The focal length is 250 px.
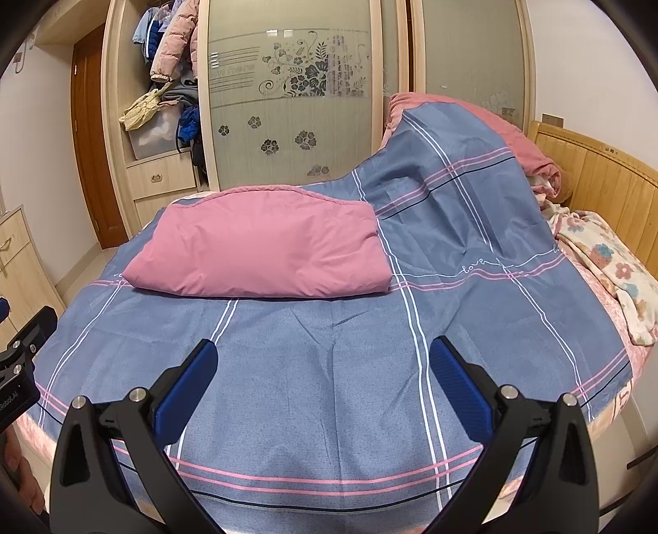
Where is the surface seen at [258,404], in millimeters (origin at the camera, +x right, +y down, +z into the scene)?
(-82, 167, 275)

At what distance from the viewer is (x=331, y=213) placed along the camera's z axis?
0.541 metres

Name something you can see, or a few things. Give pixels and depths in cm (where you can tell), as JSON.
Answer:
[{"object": "heaped pink quilt", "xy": [515, 139], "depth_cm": 61.5}, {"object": "wooden headboard", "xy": [596, 181]}, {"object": "bedspread", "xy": [329, 370], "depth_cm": 32.5}]

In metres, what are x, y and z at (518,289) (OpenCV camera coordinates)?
(0.434, 0.044, 0.443)

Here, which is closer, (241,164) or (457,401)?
(457,401)

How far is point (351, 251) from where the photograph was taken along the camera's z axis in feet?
1.562

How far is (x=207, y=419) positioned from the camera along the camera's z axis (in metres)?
0.247

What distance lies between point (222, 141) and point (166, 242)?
75.1 cm

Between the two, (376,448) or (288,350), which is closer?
(376,448)

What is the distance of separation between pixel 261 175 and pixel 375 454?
3.760 ft

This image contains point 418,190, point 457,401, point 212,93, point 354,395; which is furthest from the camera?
point 212,93

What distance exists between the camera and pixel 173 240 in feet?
1.498

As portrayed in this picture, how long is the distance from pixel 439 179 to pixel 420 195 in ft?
0.257

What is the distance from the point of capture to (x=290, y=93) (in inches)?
35.26

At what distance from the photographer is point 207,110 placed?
874 millimetres

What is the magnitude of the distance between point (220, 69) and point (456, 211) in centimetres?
110.2

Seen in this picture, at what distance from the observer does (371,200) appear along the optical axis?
77.4 centimetres

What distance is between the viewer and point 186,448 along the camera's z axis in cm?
20.7
